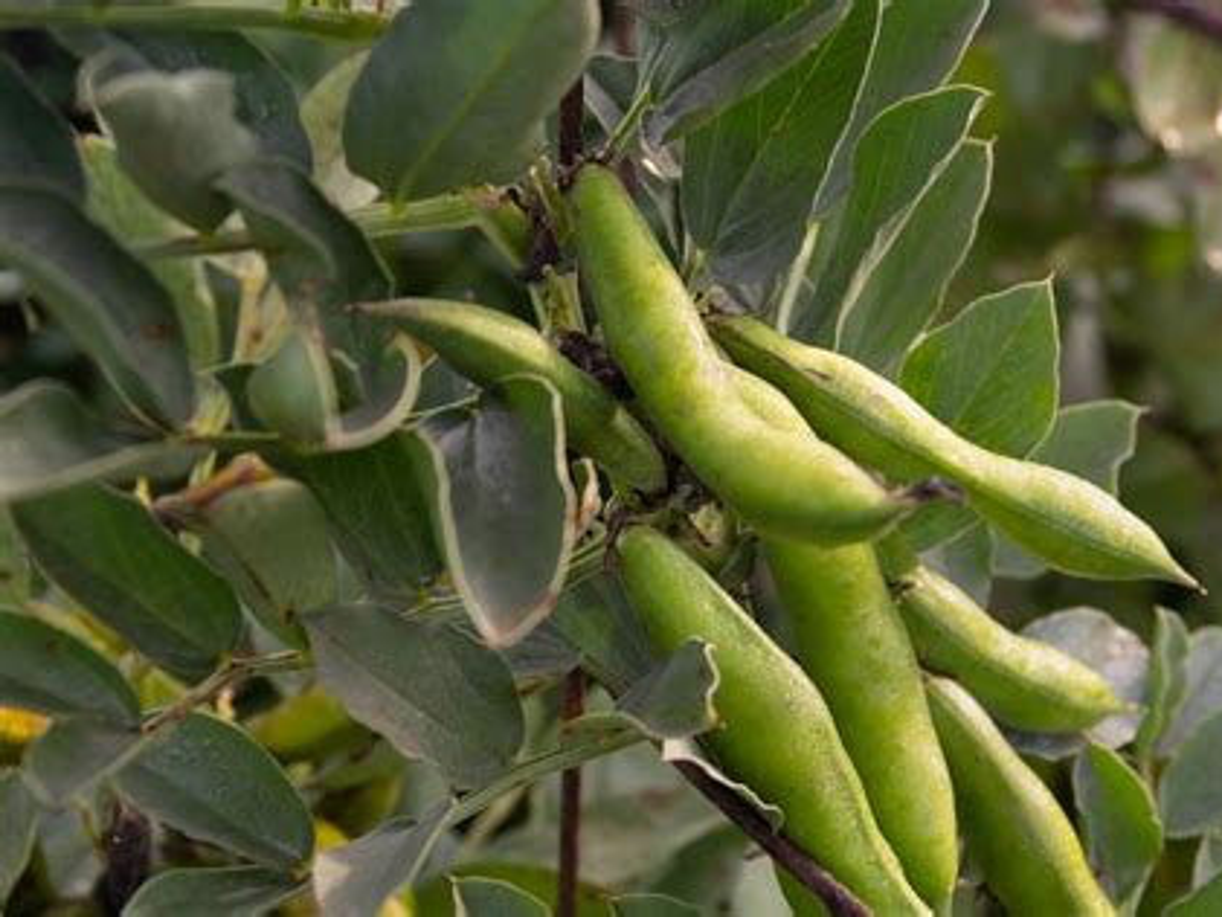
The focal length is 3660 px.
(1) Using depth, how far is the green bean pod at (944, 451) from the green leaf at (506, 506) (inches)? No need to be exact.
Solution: 4 inches
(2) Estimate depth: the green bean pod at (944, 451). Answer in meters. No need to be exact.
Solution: 0.82 meters
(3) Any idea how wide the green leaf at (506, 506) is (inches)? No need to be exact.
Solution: 1 inch
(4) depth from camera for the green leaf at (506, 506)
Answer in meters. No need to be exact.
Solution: 0.77 meters
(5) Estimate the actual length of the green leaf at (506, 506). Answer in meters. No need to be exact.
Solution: 0.05 meters
